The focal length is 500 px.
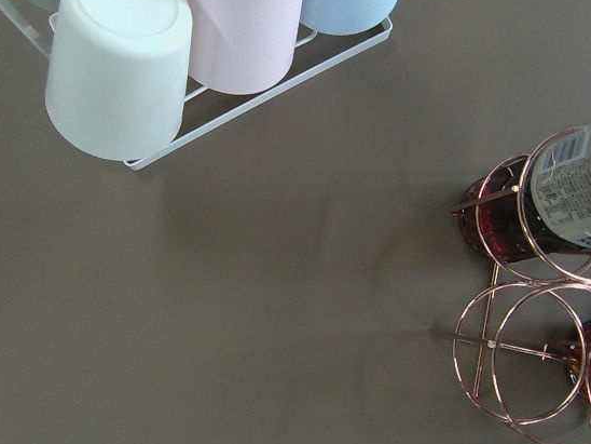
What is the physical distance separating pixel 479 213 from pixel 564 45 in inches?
6.89

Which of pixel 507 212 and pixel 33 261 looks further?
pixel 33 261

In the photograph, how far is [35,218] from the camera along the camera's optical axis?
0.37 metres

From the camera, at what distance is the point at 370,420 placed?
1.175 ft

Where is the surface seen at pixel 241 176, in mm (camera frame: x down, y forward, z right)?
(-34, 376, -41)

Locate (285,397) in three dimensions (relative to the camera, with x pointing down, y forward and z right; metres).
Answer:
(0.124, 0.358, -0.007)

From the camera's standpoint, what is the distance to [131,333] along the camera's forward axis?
14.14 inches

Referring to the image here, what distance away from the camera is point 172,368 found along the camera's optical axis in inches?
14.07

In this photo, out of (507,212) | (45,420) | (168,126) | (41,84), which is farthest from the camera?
(41,84)

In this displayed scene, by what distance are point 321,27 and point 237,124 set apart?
0.351ft

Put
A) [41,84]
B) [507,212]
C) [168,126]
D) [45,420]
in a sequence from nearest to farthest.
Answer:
[168,126], [507,212], [45,420], [41,84]

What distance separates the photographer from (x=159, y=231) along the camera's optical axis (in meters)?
0.37

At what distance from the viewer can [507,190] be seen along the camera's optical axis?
11.88 inches

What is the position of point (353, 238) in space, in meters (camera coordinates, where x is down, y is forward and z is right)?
(0.012, 0.373, 0.043)

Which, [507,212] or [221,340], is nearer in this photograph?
[507,212]

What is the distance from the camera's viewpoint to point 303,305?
36.6 cm

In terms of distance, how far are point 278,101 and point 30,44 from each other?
0.19 metres

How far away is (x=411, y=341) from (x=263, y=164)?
17.0 centimetres

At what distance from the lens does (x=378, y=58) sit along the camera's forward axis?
1.281 feet

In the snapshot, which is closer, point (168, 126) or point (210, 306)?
point (168, 126)

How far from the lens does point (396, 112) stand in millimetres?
386

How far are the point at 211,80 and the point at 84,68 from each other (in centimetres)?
7.2

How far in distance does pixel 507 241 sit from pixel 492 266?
0.05 metres
